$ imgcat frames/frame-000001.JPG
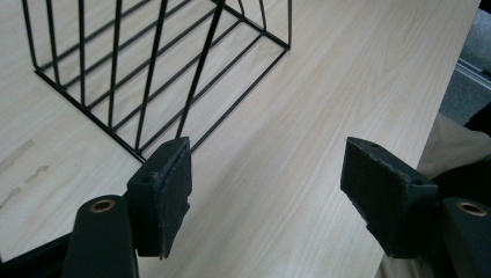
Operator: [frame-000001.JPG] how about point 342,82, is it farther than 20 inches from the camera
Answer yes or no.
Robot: no
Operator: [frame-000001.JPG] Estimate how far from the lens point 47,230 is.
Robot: approximately 7 inches
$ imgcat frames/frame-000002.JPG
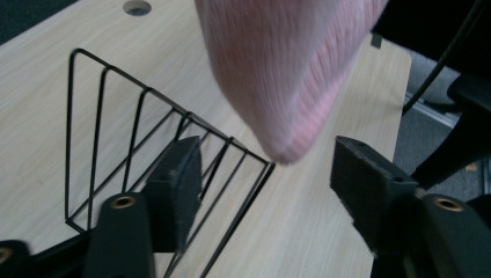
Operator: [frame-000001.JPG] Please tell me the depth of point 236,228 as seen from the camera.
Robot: approximately 8 inches
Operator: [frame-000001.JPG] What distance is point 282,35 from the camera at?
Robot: approximately 11 inches
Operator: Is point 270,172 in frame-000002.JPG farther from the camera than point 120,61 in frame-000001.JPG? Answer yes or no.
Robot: yes
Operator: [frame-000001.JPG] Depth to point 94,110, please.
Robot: approximately 9 inches
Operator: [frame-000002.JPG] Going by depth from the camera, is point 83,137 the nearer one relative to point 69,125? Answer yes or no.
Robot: no
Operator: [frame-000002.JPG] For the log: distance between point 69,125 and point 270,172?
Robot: approximately 9 inches
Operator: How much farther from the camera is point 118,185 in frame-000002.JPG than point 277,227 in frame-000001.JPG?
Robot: 4 inches
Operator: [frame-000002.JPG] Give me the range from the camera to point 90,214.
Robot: approximately 10 inches
